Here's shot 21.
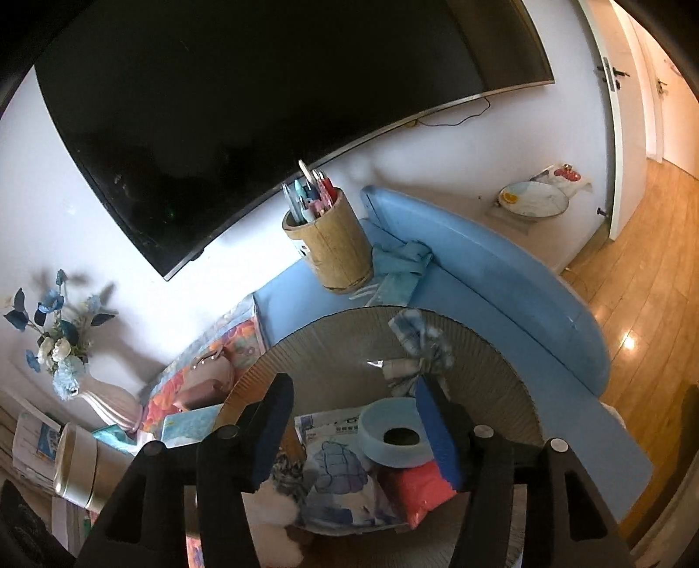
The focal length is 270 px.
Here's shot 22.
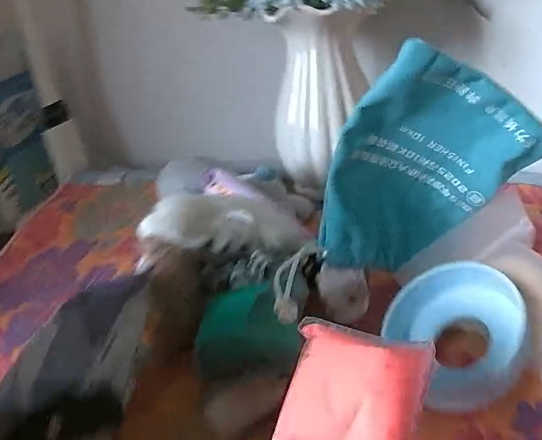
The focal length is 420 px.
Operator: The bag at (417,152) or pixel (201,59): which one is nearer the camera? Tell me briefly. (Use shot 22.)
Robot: It looks like the bag at (417,152) is nearer.
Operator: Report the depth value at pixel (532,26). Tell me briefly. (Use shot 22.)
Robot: The depth is 34.3cm.
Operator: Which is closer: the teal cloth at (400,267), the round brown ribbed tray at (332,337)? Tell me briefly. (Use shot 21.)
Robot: Should be the round brown ribbed tray.
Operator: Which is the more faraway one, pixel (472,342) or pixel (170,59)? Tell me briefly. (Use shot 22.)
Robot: Pixel (170,59) is the more distant one.
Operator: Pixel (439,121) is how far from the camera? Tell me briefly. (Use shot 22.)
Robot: Close to 19.4cm.
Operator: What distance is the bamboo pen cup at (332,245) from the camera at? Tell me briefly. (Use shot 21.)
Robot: About 33.4cm.
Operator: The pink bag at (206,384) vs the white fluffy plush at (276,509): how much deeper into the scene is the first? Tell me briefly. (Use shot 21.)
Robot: Around 17.3cm deeper.
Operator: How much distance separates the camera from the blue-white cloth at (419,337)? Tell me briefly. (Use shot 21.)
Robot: Depth: 21.9cm.
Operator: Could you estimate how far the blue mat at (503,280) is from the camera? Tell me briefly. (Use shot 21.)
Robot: It's about 23.0cm away.
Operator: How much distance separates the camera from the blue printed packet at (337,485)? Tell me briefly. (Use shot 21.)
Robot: The camera is 16.1cm from the blue printed packet at (337,485).
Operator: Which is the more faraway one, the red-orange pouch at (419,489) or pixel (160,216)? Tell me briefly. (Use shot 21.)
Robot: My answer is pixel (160,216).
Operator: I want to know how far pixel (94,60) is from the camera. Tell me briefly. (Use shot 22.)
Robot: That's 53.0cm.
